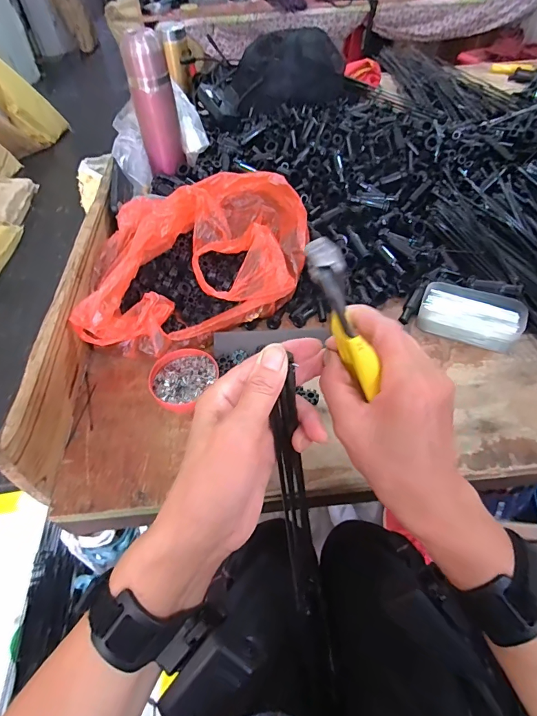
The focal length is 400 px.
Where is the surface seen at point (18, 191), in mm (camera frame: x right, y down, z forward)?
(-1344, -893, 2132)

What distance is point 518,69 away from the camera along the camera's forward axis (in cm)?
107.3

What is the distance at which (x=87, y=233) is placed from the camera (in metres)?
0.55

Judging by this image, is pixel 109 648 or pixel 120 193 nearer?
pixel 109 648

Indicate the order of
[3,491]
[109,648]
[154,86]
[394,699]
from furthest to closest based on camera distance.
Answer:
[3,491] → [154,86] → [394,699] → [109,648]

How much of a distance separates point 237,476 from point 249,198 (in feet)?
1.44

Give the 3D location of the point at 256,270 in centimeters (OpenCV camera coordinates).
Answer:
(-1.5, -10.6, 48.0)

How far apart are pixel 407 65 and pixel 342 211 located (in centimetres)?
83.4

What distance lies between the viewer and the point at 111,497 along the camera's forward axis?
0.40 meters

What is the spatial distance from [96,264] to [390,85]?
3.205 ft

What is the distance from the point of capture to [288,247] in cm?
51.5

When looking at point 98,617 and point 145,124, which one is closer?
point 98,617

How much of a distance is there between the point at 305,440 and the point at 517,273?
1.342 feet

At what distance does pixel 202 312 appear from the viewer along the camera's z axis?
532 millimetres

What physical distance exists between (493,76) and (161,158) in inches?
38.75

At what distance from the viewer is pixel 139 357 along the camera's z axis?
1.639ft

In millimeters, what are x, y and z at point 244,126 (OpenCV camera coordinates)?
(-45, -428, 734)

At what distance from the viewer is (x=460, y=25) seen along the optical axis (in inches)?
80.28

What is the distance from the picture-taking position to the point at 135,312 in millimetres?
482

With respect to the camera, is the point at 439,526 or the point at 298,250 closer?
the point at 439,526

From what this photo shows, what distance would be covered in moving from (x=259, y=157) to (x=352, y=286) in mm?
304

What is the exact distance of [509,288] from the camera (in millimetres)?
487

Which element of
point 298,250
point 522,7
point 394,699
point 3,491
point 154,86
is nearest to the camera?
point 394,699
